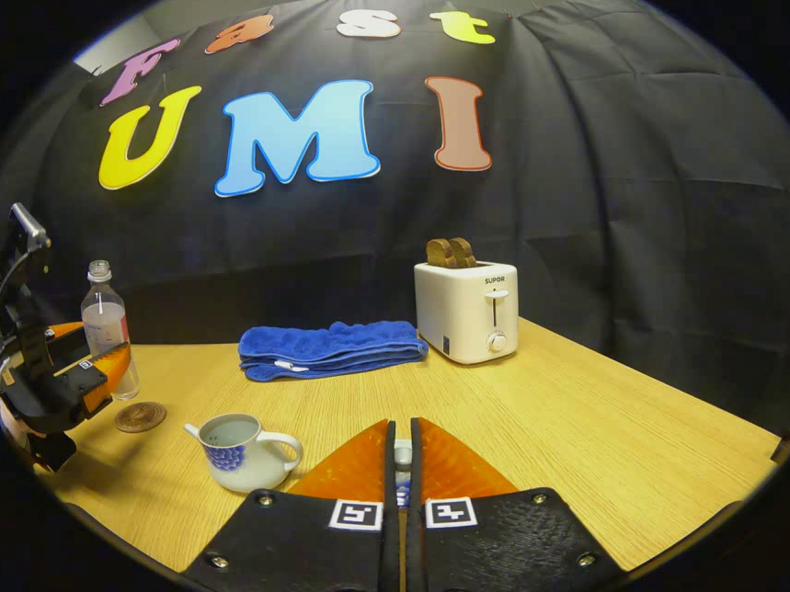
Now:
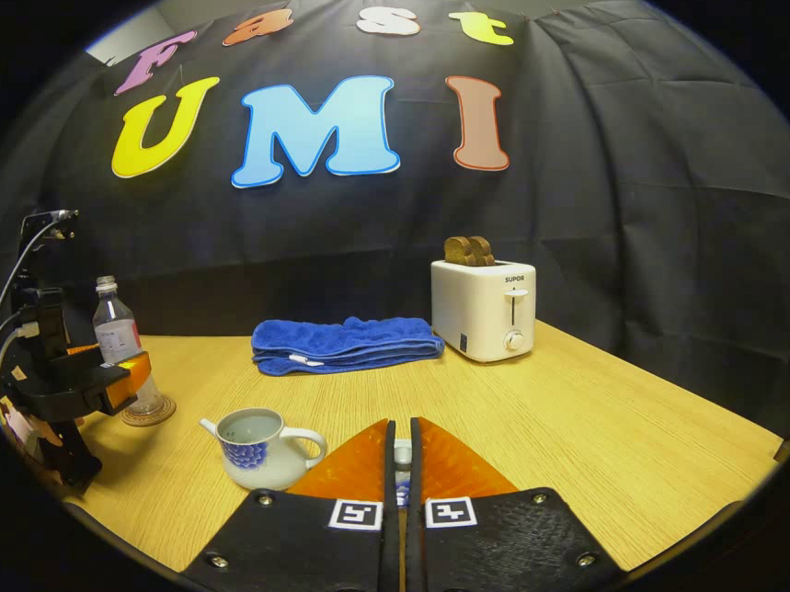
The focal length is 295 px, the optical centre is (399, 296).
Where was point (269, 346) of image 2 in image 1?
[256, 352]
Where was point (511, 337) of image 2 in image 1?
[494, 339]
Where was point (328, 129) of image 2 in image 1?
[308, 135]
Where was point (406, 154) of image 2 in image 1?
[386, 158]
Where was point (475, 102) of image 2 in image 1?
[455, 102]
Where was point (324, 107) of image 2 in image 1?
[303, 113]
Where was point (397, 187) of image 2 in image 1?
[379, 190]
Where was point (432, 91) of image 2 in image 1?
[412, 93]
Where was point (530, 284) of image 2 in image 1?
[511, 285]
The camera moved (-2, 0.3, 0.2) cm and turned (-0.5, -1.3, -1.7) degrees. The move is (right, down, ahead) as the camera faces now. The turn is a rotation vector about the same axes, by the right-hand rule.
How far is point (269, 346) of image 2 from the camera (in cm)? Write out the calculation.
In image 1: (256, 352)
Lens distortion: too large to triangulate
Depth by eye ≈ 48.5 cm
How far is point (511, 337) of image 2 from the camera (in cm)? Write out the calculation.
In image 1: (494, 339)
Lens distortion: too large to triangulate
Depth by eye ≈ 43.5 cm
